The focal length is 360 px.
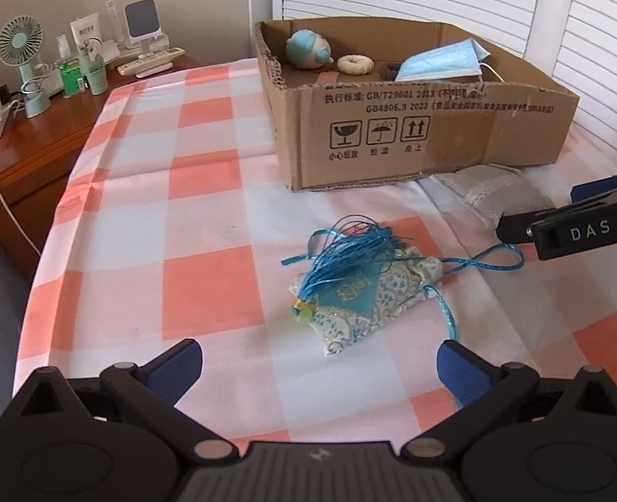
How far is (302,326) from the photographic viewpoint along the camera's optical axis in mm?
180

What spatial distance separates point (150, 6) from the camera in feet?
1.77

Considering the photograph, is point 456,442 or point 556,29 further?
point 556,29

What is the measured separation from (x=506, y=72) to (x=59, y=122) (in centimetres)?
66.3

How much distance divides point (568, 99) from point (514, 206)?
11.7 cm

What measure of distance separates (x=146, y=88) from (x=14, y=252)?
374 mm

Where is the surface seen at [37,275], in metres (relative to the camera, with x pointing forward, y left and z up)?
(0.207, 0.196, -0.016)

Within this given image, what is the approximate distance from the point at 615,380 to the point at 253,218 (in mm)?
249

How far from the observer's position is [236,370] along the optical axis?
16.4 centimetres

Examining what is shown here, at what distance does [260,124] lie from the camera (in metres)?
0.32

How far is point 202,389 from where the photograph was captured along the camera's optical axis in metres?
0.16

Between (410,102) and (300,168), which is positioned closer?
(410,102)

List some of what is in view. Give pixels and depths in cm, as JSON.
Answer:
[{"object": "blue sachet", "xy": [363, 304], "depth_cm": 16.8}, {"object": "checked cloth", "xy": [208, 281], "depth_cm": 20.0}]

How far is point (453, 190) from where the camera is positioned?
250 millimetres

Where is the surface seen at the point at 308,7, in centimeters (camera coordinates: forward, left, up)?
(77.8, 0.5, 62.6)

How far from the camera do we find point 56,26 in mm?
577

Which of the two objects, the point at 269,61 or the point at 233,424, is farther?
the point at 269,61

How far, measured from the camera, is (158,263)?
0.21 meters
